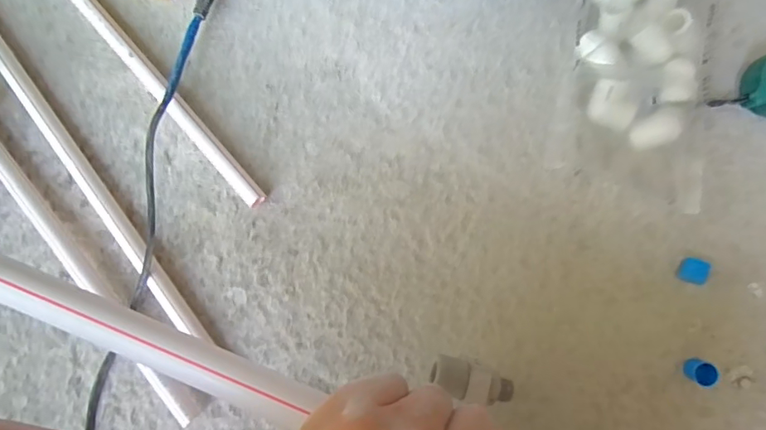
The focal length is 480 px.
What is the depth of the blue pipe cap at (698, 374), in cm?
46.9
